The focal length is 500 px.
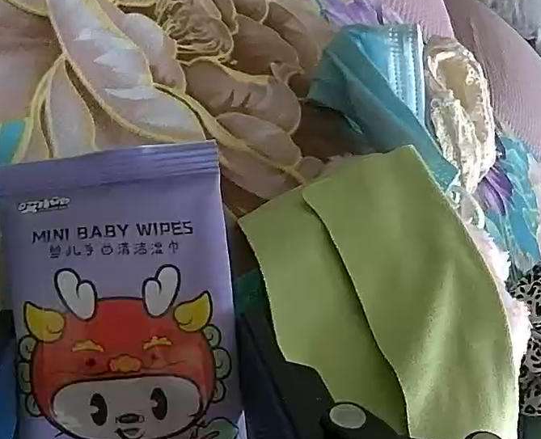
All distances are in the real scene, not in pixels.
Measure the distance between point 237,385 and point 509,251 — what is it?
0.277m

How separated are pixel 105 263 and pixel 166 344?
2.4 centimetres

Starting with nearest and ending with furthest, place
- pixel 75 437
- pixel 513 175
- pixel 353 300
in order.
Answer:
1. pixel 75 437
2. pixel 353 300
3. pixel 513 175

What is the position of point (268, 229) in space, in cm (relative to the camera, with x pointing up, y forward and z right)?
(-0.3, 15.8, -0.1)

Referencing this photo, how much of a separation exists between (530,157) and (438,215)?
348mm

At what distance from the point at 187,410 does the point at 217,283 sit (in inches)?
1.19

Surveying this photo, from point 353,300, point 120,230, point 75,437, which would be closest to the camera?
point 75,437

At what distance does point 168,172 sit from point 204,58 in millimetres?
93

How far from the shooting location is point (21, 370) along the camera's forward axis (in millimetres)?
96

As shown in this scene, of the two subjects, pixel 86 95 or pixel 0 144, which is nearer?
pixel 0 144

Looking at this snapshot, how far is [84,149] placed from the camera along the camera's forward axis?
0.150 metres

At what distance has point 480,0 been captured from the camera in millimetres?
727

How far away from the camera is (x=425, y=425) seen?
0.135 metres

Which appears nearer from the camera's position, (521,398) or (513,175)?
(521,398)

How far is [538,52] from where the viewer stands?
763 millimetres

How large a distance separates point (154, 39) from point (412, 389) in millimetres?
159

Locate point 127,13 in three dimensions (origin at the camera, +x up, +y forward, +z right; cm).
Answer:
(8.5, 18.4, -5.5)

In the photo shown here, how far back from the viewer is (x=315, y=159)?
8.52 inches

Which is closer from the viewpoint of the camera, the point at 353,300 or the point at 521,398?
the point at 353,300

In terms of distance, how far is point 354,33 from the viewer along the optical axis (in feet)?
0.702

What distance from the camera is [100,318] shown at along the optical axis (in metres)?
0.105

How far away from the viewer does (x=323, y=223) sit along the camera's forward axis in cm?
15.9

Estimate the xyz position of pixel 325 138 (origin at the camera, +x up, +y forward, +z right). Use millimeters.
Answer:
(36, 227, 26)
